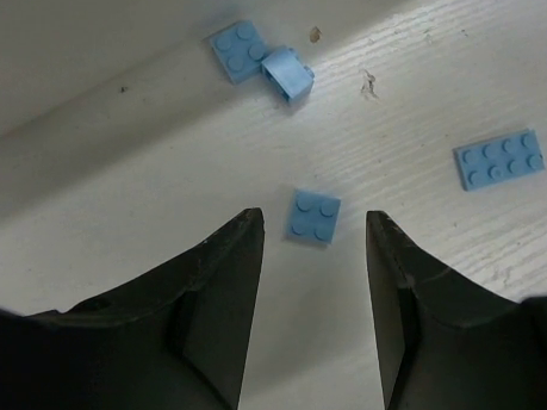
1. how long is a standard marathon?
A standard marathon is about 42.2 kilometres long.
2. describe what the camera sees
Several blue toy building bricks are scattered on a pale, slightly marked surface, with two black gripper fingers reaching in from the bottom.
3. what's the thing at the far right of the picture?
a blue rectangular toy brick
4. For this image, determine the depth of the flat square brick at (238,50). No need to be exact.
16 cm
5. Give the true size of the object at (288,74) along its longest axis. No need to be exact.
2 cm
